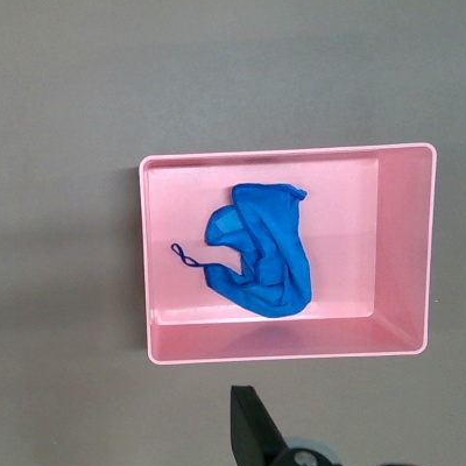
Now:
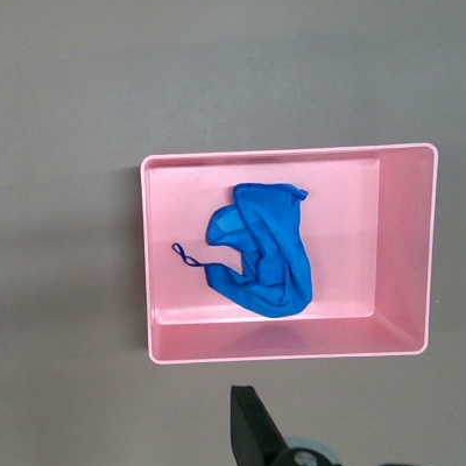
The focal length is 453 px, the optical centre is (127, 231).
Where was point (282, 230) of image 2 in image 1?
[281, 230]
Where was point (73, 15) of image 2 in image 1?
[72, 16]
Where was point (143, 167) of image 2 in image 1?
[142, 167]
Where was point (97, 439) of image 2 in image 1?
[97, 440]
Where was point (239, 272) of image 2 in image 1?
[238, 272]
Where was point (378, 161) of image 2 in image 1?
[376, 161]
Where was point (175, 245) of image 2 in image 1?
[174, 245]
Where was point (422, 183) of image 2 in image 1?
[420, 183]
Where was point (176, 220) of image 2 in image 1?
[175, 221]
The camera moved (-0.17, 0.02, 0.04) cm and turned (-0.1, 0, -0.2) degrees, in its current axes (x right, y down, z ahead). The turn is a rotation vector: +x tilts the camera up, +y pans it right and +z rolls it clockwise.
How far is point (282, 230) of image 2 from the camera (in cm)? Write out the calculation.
Same point in image 1: (281, 230)
Lens distortion: small
Corrected for the turn = (281, 230) rotated by (0.1, 0, 0.2) degrees = (281, 230)
Parallax in x = 281 - 282 = -1 px, too small to triangulate
Depth: about 55.7 cm
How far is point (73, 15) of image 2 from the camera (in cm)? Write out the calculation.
Same point in image 1: (72, 16)
Lens distortion: small
Corrected for the turn = (72, 16) rotated by (0.1, 0, 0.2) degrees = (73, 15)
Parallax in x = 73 - 73 = 0 px, too small to triangulate
Depth: about 56.3 cm
